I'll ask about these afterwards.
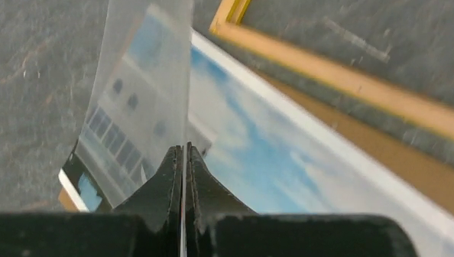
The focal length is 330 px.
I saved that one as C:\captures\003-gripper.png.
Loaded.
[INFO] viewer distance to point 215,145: 36.0 cm
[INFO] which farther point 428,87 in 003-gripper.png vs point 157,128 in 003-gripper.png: Point 157,128 in 003-gripper.png
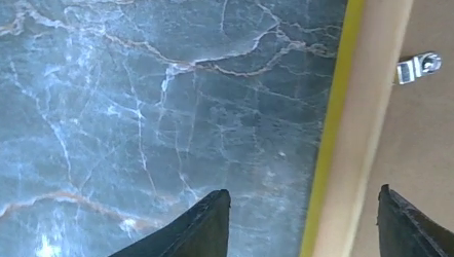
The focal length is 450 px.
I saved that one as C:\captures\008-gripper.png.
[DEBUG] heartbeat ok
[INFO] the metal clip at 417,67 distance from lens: 14.9 cm
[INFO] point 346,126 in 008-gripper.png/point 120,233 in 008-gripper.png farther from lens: Point 120,233 in 008-gripper.png
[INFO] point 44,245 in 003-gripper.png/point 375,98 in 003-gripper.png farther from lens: Point 375,98 in 003-gripper.png
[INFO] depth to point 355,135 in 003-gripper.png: 29.8 cm
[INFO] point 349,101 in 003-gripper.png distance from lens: 30.5 cm
